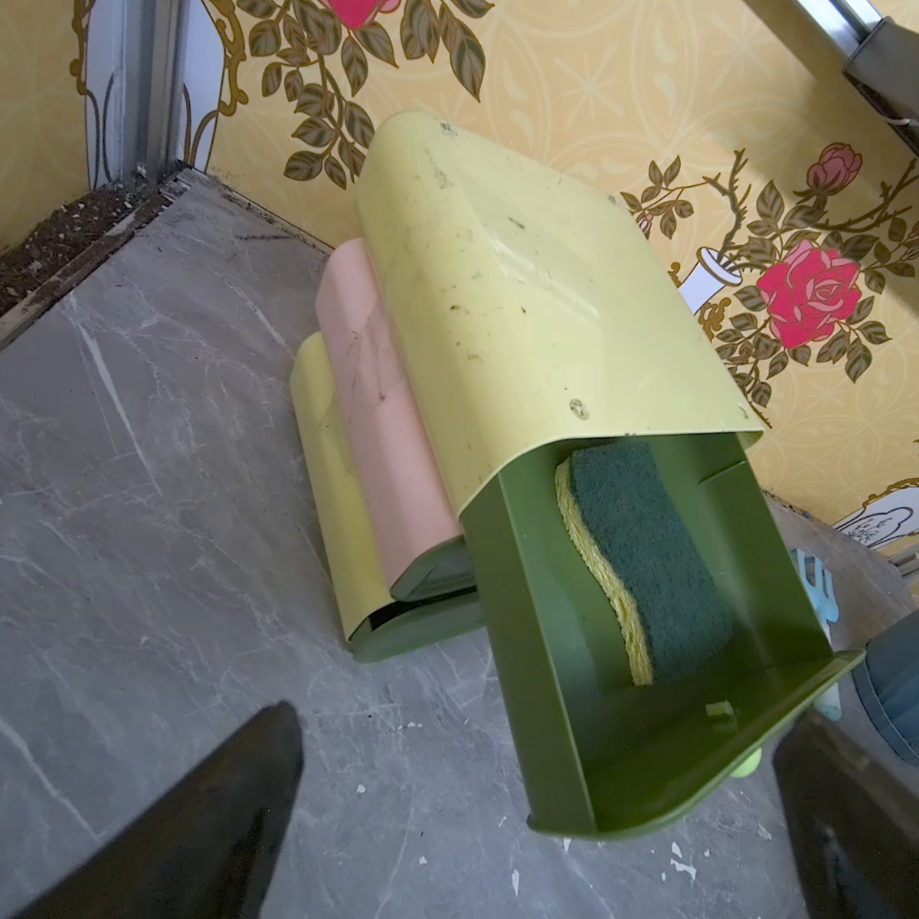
Q: Hey, is the hand aimed at the drawer at (522, 620) to within about 2cm? Reply YES or NO.
A: NO
Q: What forward distance along the gripper's pointing direction separates the fingertips from the drawer at (522, 620)? Roughly is fine.
A: 8cm
